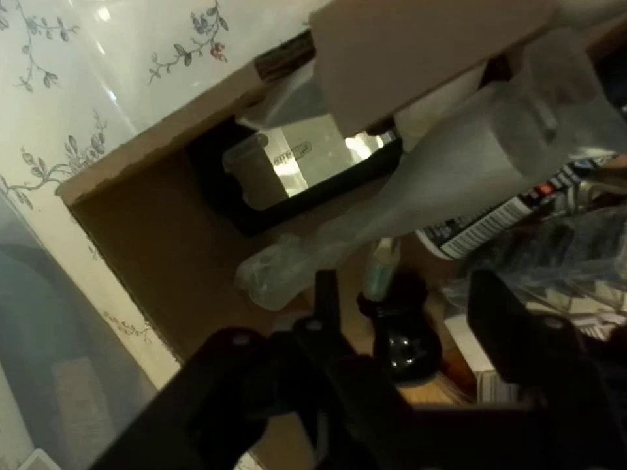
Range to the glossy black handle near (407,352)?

22.9 cm

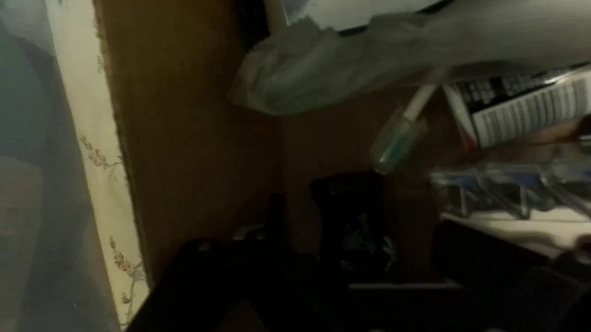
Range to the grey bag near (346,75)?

11.7 cm

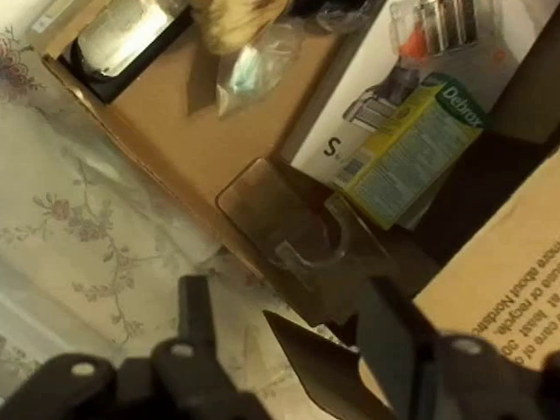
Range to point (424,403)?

14.0 cm

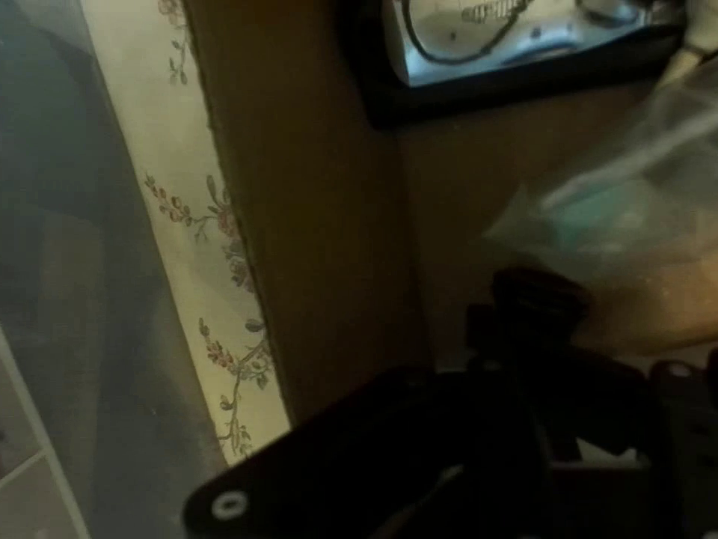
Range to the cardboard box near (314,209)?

16.2 cm

